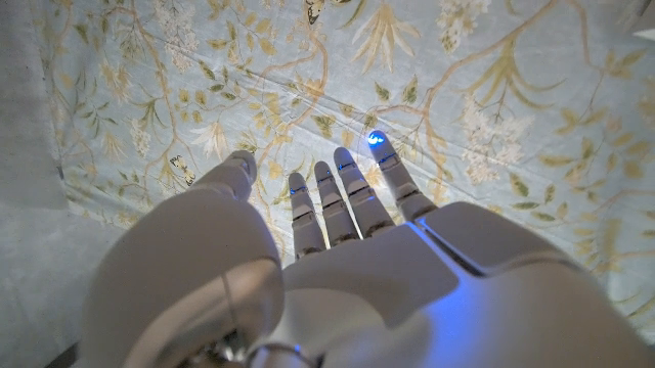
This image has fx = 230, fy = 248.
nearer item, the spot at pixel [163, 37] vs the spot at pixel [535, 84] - The spot at pixel [535, 84]
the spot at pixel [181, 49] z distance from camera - 51 centimetres
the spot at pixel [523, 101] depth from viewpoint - 38 centimetres
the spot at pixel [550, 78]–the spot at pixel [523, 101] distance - 4 centimetres
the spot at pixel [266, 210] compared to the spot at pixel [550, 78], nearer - The spot at pixel [550, 78]
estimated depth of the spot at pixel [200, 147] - 58 centimetres
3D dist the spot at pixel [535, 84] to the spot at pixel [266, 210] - 57 centimetres
